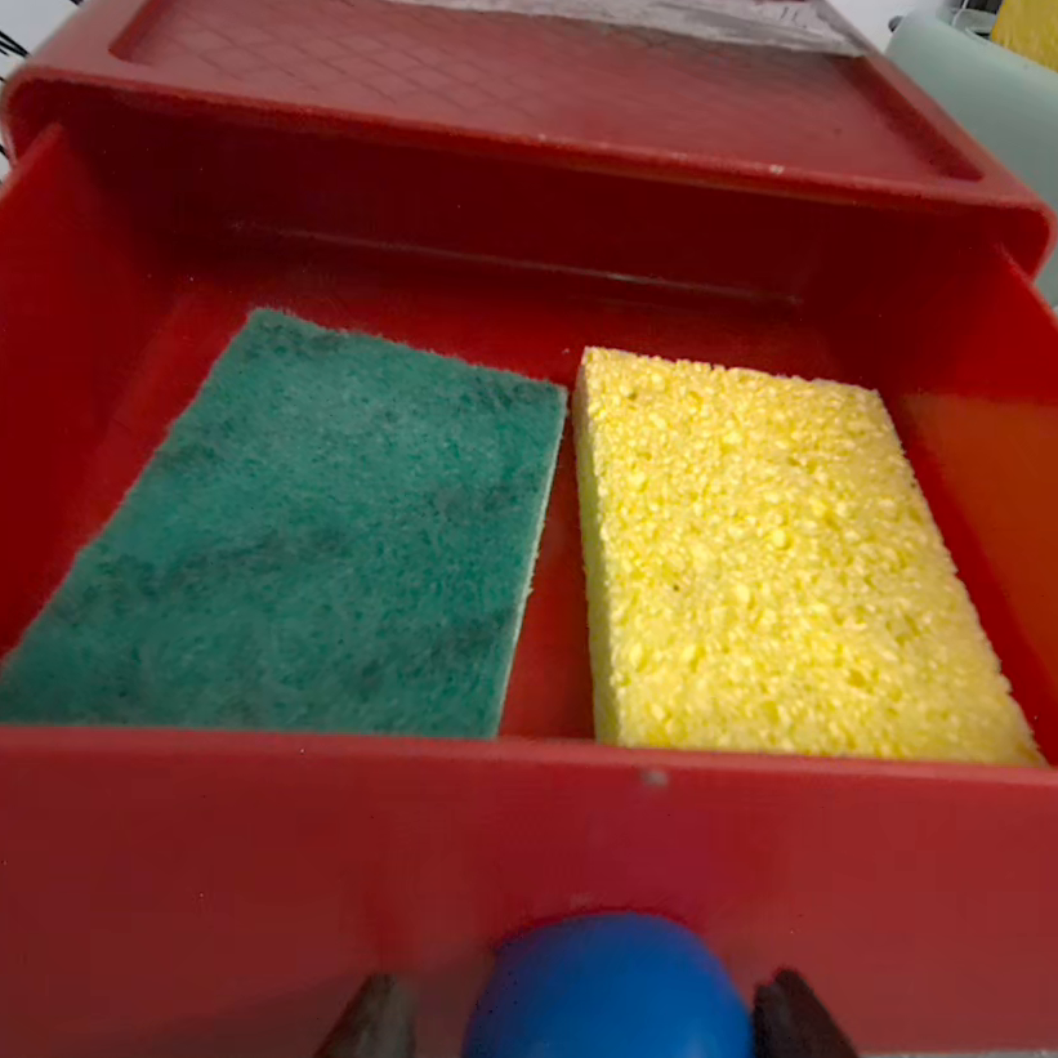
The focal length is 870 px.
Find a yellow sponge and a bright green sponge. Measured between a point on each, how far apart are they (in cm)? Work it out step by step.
Yellow sponge: pixel (779, 610), depth ≈ 15.1 cm
Bright green sponge: pixel (306, 571), depth ≈ 14.3 cm
Offset in the image plane ≈ 8.0 cm
Depth offset = 15.1 - 14.3 = 0.8 cm
Total distance = √(offset in the image plane² + depth offset²) = √(8.0² + 0.8²) = 8.0 cm
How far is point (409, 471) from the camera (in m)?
0.162
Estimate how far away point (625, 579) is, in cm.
14.9
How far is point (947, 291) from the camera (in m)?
0.189
